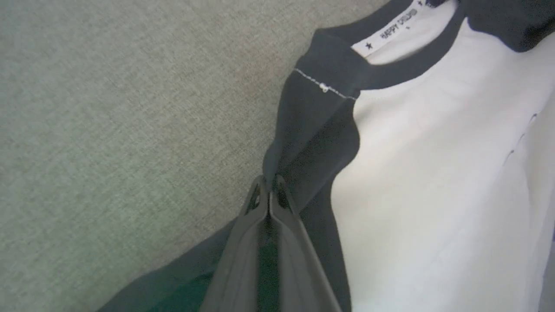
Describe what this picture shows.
A gripper's two jaws meet at the dark edge of a dark and white garment, with a plain greyish surface behind it.

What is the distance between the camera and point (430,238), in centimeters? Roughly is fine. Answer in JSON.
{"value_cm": 13}

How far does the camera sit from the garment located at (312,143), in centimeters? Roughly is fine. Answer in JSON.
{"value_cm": 12}

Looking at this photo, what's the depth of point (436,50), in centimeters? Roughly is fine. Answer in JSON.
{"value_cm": 15}

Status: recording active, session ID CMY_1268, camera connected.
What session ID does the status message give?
CMY_1268

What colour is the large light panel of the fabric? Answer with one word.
White

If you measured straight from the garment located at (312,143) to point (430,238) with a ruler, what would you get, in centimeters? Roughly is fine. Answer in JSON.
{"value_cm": 9}

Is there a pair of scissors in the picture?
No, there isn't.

